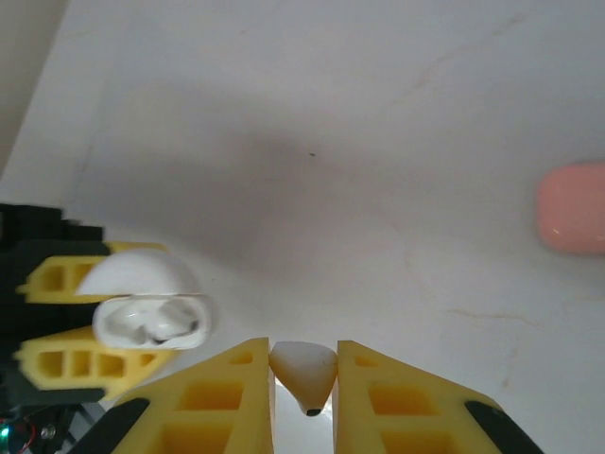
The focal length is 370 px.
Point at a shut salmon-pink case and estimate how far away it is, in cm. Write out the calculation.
Position in the image: (572, 206)
Edges: (570, 165), (570, 253)
Size in pixels = 253 - 165 = 88 px
Physical size ≈ 4.4 cm
Distance = focal length · physical size / size in pixels = 370 · 4.4 / 88 = 18.5 cm
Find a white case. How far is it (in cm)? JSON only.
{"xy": [151, 322], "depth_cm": 13.8}
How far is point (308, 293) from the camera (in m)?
0.26
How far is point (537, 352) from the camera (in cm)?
19.1
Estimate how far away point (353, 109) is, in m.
0.27
